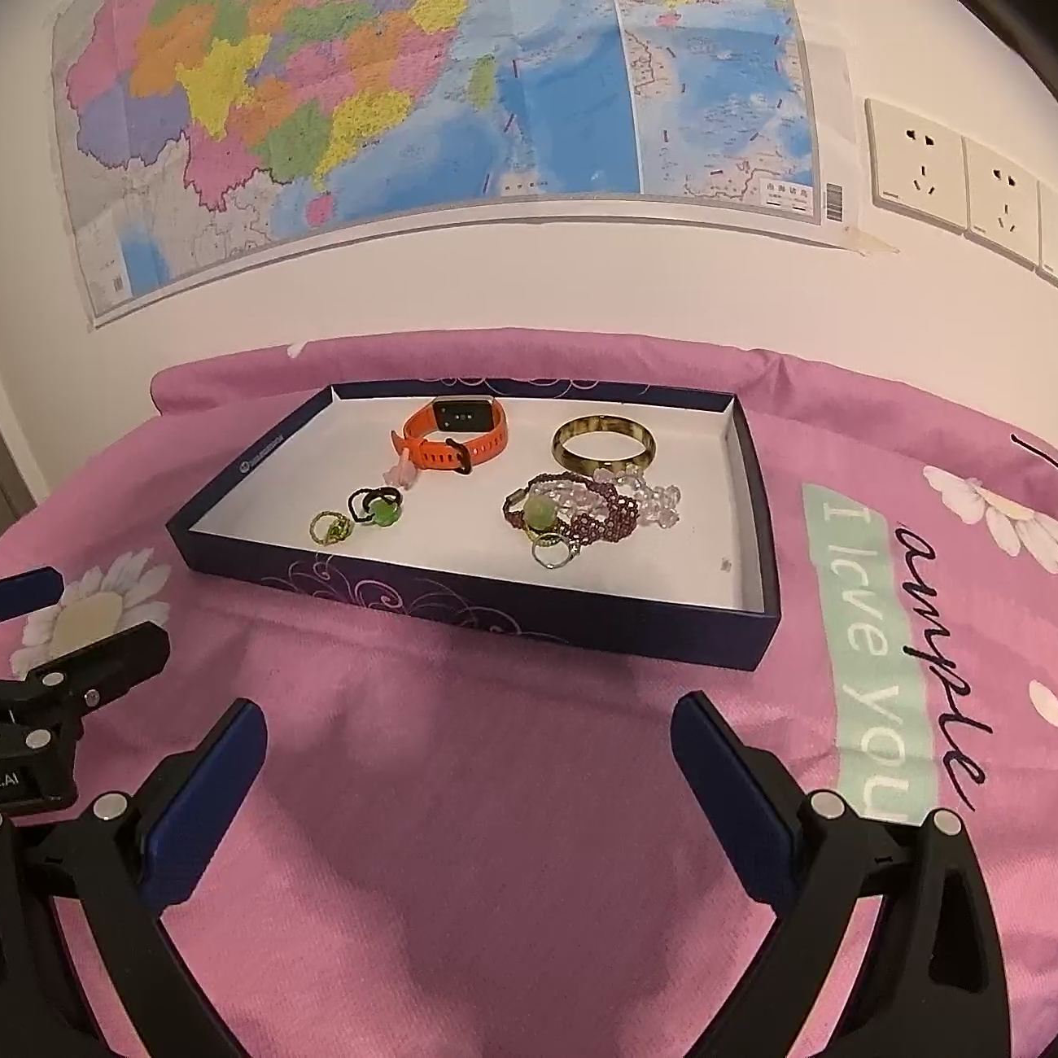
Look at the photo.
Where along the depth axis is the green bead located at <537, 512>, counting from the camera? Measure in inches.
9.1in from the camera.
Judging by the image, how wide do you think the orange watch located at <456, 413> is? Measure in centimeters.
I'd say 7.2cm.
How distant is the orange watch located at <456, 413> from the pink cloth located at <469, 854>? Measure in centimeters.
Roughly 26.4cm.
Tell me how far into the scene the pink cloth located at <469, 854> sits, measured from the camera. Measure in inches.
5.2in from the camera.
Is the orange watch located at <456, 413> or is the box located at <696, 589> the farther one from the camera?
The orange watch lies farther out.
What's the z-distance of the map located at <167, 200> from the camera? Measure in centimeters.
Its depth is about 38.5cm.
